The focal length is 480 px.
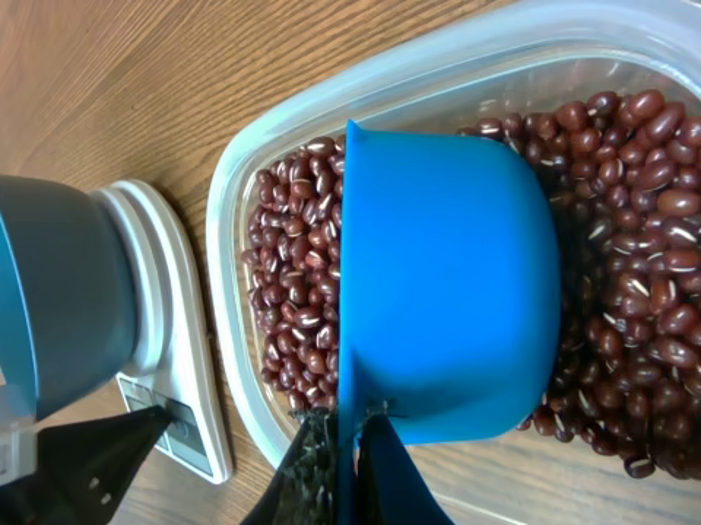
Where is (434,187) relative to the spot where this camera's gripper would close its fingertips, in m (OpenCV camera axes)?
(0.015, -0.050, 0.001)

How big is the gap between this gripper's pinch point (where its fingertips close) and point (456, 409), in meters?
0.02

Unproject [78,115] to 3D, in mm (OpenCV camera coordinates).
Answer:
(-261, -141, 457)

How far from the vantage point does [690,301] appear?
9.7 centimetres

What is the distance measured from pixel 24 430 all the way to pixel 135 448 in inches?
3.67

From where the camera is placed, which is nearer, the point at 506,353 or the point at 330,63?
the point at 506,353

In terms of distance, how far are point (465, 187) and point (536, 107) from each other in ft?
0.11

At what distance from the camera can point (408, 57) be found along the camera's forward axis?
9.8 cm

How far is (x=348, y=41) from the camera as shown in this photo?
0.20 meters

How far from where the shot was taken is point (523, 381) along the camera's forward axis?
9.5 cm

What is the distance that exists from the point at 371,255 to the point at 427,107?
0.158 feet

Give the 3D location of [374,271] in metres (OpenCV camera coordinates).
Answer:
(0.005, 0.002, 0.089)

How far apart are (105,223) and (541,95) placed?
0.29 m

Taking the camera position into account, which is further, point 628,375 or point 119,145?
point 119,145

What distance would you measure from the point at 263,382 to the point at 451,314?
0.10 metres

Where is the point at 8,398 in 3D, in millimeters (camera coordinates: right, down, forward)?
(-191, 76, 267)

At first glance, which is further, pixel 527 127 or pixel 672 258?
pixel 527 127

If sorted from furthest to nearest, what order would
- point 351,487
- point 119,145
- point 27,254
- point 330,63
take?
point 119,145 > point 27,254 > point 330,63 > point 351,487

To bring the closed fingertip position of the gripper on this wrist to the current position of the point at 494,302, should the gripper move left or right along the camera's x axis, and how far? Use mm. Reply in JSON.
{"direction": "right", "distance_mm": 26}

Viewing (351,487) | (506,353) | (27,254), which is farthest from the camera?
(27,254)

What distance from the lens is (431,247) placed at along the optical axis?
0.09m

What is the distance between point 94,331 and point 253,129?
8.04 inches

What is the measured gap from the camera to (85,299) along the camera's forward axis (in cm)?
27.6

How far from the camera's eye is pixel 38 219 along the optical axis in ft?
0.90

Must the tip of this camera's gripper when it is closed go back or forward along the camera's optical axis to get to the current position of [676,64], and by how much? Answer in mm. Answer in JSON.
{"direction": "back", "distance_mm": 28}

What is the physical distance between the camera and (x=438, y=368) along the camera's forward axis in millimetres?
91

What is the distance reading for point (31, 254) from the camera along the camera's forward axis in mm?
259
